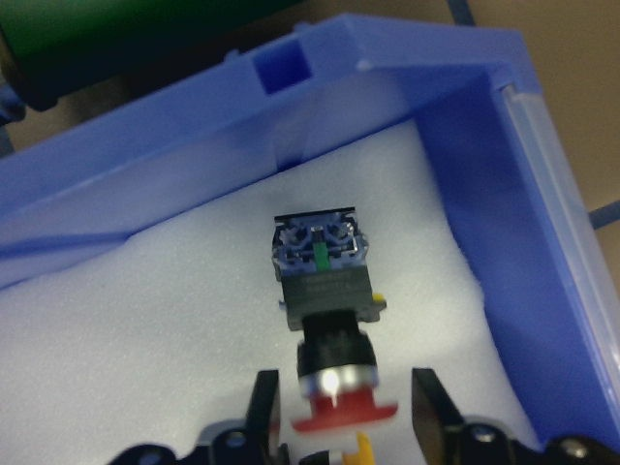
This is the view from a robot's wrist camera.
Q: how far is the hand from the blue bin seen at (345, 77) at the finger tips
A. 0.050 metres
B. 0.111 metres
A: B. 0.111 metres
